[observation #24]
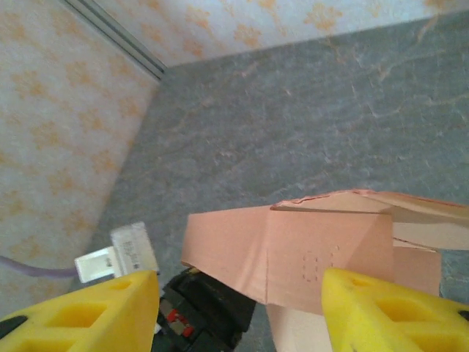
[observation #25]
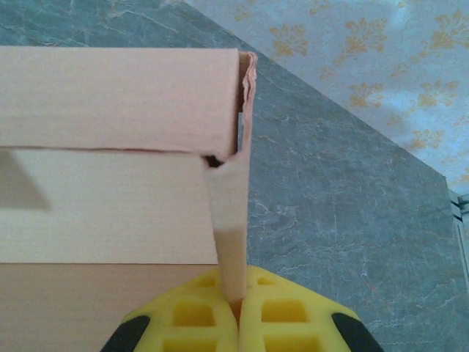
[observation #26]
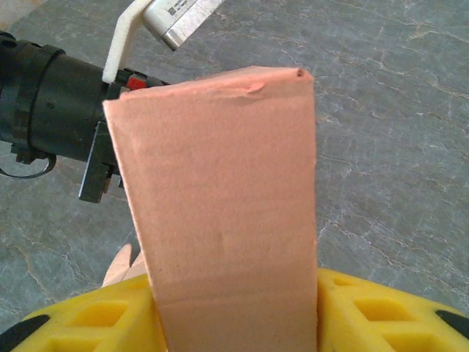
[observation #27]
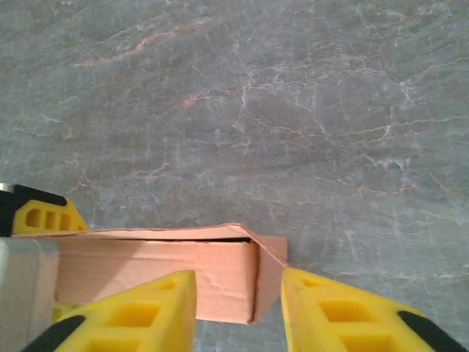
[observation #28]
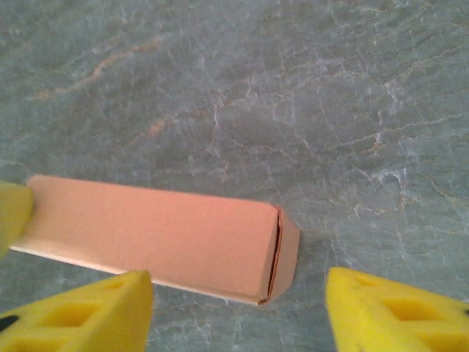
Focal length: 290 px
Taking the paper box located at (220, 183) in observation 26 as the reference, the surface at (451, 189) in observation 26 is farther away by 19.6cm.
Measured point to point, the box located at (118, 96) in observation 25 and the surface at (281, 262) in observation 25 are 25.8cm apart.
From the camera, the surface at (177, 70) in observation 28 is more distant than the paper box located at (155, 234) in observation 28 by 15.6cm.
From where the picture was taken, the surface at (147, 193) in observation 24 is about 55.6cm away.
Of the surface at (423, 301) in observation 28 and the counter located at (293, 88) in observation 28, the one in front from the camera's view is the surface at (423, 301) in observation 28.
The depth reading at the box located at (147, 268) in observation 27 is 15.4cm.
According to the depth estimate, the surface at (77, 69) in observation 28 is 32.8cm from the camera.
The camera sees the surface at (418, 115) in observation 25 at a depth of 43.4cm.
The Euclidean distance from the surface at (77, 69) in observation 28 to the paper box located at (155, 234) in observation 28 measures 28.6cm.
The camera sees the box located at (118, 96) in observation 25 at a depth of 6.1cm.
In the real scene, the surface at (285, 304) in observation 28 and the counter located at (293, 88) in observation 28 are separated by 17.5cm, point to point.
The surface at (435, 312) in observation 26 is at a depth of 6.3cm.
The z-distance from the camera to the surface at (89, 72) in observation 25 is 6.4cm.
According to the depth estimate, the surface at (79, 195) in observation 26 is 13.8cm from the camera.
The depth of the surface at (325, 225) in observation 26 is 26.8cm.
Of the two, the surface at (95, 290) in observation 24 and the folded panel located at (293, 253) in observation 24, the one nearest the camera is the surface at (95, 290) in observation 24.
